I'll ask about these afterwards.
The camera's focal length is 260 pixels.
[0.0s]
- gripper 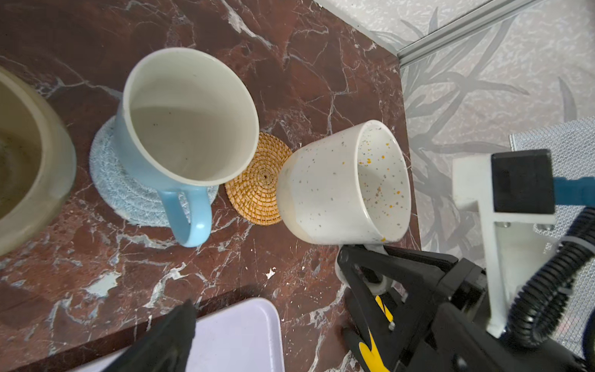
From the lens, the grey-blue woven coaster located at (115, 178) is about 224mm away.
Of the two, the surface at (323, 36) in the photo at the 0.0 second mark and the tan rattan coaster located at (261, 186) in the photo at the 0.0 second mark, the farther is the surface at (323, 36) in the photo at the 0.0 second mark.
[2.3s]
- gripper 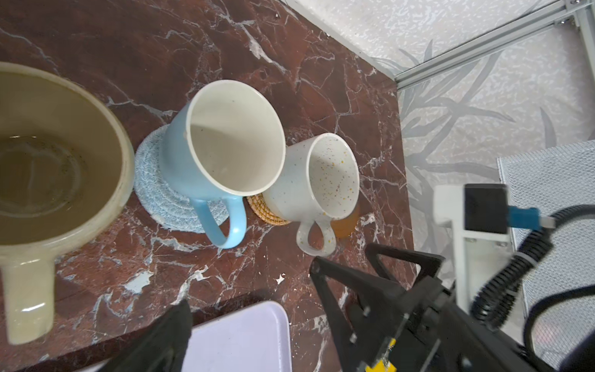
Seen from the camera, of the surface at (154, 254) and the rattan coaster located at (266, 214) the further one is the rattan coaster located at (266, 214).
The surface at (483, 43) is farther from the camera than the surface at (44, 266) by 403mm.
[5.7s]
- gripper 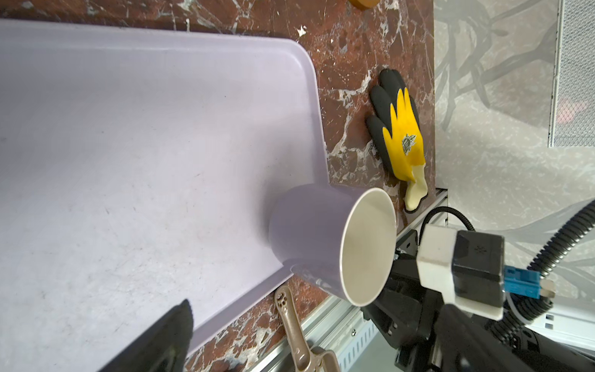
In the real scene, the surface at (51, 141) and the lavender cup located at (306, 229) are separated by 168mm, point to point.
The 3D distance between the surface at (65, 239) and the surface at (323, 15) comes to 306mm.
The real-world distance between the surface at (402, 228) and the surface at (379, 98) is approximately 246mm.
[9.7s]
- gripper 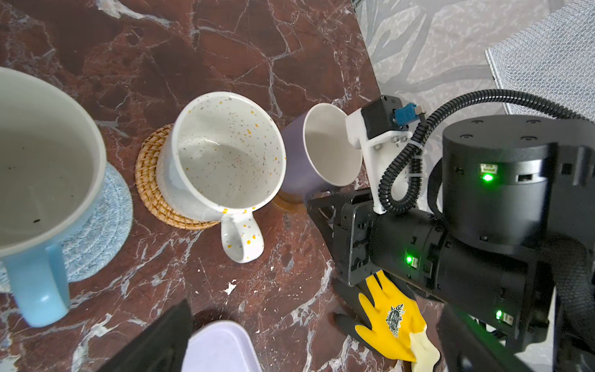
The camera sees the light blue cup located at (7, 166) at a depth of 202mm.
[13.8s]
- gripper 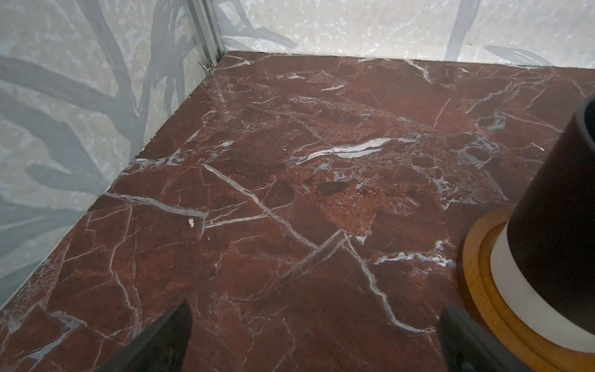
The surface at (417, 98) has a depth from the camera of 295mm.
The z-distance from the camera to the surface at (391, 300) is 167mm.
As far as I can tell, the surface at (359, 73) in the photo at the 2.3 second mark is 536mm from the camera.
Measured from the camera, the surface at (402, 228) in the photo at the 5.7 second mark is 491mm away.
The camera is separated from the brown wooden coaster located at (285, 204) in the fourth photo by 325mm.
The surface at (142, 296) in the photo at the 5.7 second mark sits 197mm from the camera.
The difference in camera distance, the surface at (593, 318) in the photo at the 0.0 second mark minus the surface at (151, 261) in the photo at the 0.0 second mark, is -121mm.
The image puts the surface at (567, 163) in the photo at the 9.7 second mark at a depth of 107mm.
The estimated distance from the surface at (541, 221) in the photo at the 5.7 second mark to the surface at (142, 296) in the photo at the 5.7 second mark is 724mm.
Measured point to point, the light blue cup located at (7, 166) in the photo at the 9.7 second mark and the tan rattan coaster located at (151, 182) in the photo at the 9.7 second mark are 90mm apart.
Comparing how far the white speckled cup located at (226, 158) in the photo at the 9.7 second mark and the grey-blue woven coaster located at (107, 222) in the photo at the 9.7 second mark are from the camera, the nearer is the grey-blue woven coaster.
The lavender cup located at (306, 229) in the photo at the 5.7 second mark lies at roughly 211mm from the camera.
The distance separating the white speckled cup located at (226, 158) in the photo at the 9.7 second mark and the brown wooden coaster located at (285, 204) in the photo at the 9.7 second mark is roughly 89mm.
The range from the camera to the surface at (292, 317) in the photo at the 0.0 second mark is 329mm.
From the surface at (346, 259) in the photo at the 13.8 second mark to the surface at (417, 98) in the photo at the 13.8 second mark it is 213mm.
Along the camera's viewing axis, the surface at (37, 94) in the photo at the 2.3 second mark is 150mm out.
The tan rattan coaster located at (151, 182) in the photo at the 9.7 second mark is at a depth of 253mm.
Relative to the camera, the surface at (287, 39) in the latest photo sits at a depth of 418mm.
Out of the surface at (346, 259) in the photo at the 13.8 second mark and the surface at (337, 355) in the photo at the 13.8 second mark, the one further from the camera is the surface at (346, 259) in the photo at the 13.8 second mark.
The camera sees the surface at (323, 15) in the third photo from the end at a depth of 295mm.
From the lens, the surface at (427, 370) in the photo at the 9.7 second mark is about 405mm away.
